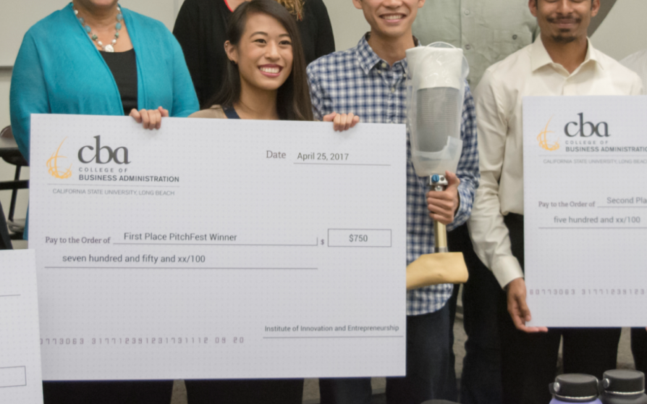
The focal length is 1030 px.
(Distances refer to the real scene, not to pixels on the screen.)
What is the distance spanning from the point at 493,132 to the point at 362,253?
2.23ft

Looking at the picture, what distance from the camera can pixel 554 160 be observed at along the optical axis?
2645 millimetres

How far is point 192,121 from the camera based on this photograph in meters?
2.35

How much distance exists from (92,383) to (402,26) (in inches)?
49.9

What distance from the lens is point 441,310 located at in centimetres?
268

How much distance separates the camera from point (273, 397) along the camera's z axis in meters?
2.48

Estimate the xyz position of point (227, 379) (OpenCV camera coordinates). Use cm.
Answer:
(-22, 41, 242)

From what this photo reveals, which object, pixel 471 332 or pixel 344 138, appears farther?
pixel 471 332

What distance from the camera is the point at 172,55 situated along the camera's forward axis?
9.35 ft

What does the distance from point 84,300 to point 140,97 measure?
2.18ft

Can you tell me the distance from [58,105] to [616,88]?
1541 millimetres

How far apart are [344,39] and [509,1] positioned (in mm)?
2903

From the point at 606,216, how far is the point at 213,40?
1.34 meters

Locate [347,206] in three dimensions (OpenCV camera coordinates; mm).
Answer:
(54, 10, 2397)

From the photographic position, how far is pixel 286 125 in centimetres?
239

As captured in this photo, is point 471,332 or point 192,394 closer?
point 192,394

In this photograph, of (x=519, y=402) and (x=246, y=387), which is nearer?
(x=246, y=387)

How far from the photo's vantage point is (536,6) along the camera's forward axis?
2.90 meters

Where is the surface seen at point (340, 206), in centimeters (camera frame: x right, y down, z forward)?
(4, 1, 239)

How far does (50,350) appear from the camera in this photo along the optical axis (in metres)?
2.30

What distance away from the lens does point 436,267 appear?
2.42 m
